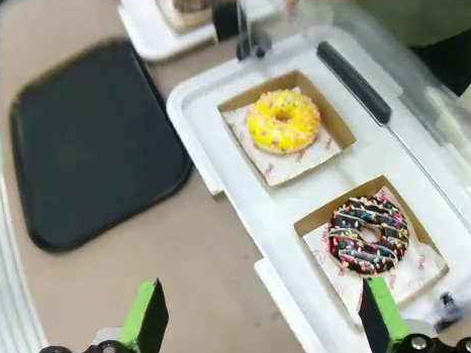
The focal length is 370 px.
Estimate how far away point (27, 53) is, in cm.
57.4
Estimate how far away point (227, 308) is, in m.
0.395
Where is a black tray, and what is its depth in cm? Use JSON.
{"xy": [76, 139], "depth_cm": 48.7}
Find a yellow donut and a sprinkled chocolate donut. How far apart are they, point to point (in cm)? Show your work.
Yellow donut: at (284, 119), depth ≈ 43.0 cm
Sprinkled chocolate donut: at (365, 257), depth ≈ 35.7 cm
Difference in the image plane ≈ 16.9 cm
Depth difference = 43.0 - 35.7 = 7.3 cm
Distance = √(difference in the image plane² + depth difference²) = √(16.9² + 7.3²) = 18.4 cm
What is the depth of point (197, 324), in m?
0.392
